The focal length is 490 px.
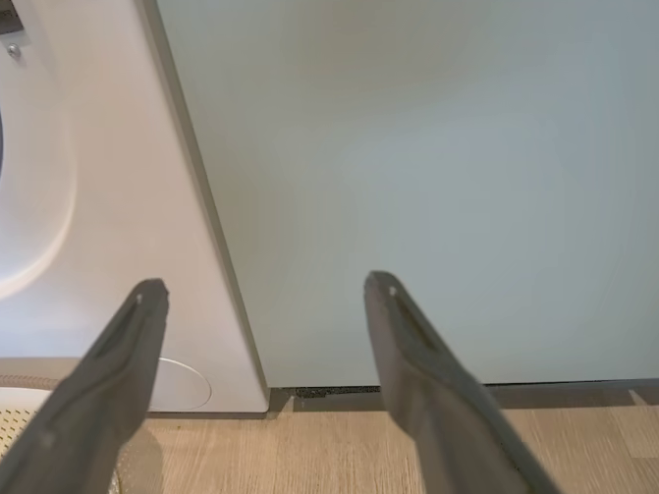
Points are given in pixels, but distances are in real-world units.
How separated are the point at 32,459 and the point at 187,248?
342 millimetres

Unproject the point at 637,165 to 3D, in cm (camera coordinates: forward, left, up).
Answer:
(34.6, -20.8, 5.5)

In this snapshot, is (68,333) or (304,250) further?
(68,333)

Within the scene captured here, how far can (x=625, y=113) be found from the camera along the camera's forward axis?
0.320 metres

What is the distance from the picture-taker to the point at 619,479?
521mm

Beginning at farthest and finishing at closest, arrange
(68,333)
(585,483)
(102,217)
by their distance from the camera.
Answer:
1. (585,483)
2. (68,333)
3. (102,217)

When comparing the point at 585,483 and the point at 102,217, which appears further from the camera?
the point at 585,483

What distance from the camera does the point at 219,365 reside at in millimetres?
506

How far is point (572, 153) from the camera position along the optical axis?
13.31 inches

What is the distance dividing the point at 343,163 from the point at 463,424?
28.0cm

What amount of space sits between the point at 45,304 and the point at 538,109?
453 mm

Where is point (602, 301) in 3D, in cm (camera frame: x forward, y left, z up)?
(43.4, -23.0, -4.6)

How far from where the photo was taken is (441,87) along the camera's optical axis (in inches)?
12.01

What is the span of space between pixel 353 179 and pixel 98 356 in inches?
11.14

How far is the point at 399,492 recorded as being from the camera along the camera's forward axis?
519 mm

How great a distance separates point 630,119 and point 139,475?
0.587m

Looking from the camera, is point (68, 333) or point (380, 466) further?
point (380, 466)

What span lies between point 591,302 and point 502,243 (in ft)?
0.365

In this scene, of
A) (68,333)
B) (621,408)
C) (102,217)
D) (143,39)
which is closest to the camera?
(143,39)

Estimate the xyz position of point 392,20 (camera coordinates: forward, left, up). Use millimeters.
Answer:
(277, -36, 131)

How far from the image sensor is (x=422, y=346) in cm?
8.7

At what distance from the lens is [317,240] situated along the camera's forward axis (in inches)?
15.22

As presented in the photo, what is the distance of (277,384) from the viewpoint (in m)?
0.522
